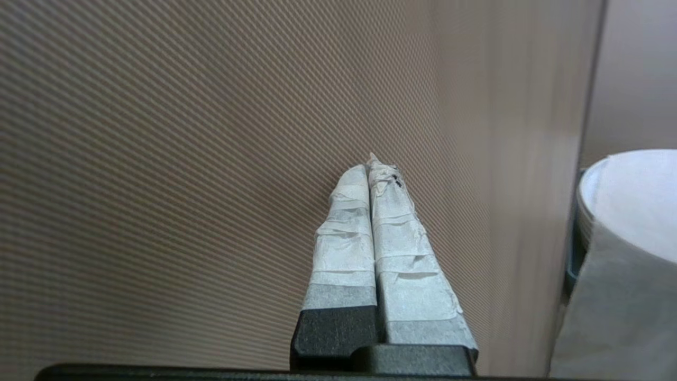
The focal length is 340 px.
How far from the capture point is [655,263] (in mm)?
385

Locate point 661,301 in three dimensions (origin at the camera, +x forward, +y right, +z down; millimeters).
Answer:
(385, 367, 125)

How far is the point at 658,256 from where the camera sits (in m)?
0.38

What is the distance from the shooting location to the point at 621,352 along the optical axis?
43.4 cm

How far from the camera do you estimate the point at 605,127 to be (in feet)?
2.18

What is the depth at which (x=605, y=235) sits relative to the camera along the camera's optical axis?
1.367ft

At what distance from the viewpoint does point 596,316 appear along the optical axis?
1.406 feet

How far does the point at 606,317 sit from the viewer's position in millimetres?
423

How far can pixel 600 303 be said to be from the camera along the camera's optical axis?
421 millimetres

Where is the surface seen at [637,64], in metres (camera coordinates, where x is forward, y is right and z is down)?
(0.603, 0.530, -0.228)

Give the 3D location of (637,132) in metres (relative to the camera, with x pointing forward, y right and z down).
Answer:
(0.647, 0.569, -0.115)

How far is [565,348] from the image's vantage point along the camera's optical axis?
1.559 feet
